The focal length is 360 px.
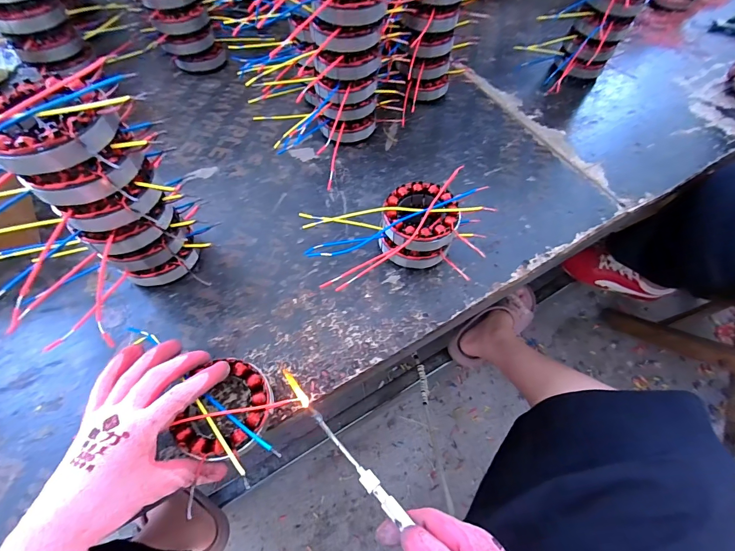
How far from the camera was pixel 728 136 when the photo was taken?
0.580 m

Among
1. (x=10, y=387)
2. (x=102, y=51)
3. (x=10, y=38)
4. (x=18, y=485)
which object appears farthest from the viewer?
(x=102, y=51)

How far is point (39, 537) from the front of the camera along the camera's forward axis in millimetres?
222

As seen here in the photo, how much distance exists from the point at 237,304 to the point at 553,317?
89.1 centimetres

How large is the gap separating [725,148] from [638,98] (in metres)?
0.158

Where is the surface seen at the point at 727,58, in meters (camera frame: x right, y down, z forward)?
(0.680, -0.408, 0.679)

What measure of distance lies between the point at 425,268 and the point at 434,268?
0.013 m

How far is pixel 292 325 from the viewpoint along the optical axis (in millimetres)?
394

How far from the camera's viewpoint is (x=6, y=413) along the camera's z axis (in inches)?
13.13

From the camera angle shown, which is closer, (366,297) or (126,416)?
(126,416)

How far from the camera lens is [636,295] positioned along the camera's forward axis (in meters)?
0.848

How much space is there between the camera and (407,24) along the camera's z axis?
517mm

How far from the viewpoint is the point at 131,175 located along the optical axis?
30.3cm

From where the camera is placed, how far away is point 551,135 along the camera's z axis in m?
0.563

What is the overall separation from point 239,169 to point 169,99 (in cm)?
21.9

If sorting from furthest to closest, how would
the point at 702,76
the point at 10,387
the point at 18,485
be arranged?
the point at 702,76, the point at 10,387, the point at 18,485

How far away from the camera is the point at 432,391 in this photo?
2.942ft

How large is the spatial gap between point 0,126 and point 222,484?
0.639 m

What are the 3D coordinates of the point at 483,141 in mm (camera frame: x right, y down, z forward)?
(179, -206, 555)

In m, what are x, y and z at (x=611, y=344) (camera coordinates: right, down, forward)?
(0.651, 0.184, 0.946)

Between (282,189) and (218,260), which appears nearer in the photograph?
(218,260)

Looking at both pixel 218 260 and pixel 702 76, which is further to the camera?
pixel 702 76

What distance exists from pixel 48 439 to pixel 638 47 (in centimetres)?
110.8
